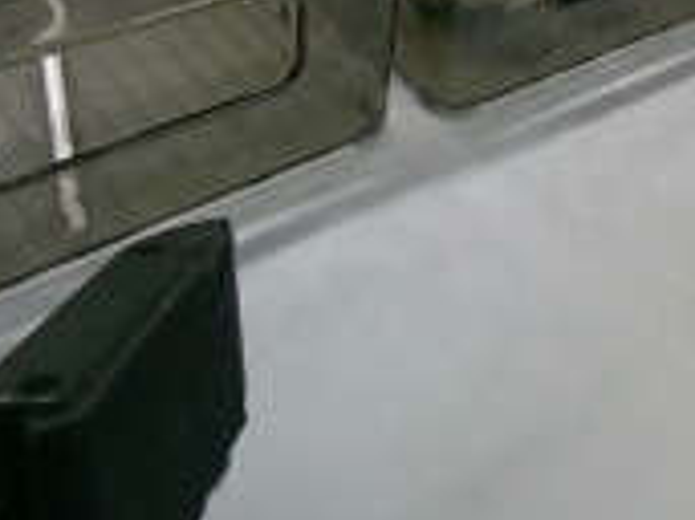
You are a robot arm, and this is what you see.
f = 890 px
Identify whichever of the spot at pixel (x=424, y=367) and the spot at pixel (x=428, y=172) lies farther from the camera.

The spot at pixel (x=428, y=172).

Does the spot at pixel (x=522, y=201) appear deeper in the image than the spot at pixel (x=514, y=452)?

Yes.

How far from the camera would you say the spot at pixel (x=213, y=168) is?

Around 9.2 inches.

Is the spot at pixel (x=623, y=197) less than 6.2 inches from the camera?

No.

What's the depth to the spot at pixel (x=335, y=34)?

Around 8.8 inches.

need distance the spot at pixel (x=424, y=367) to the spot at pixel (x=522, y=201)

Around 2.6 inches.

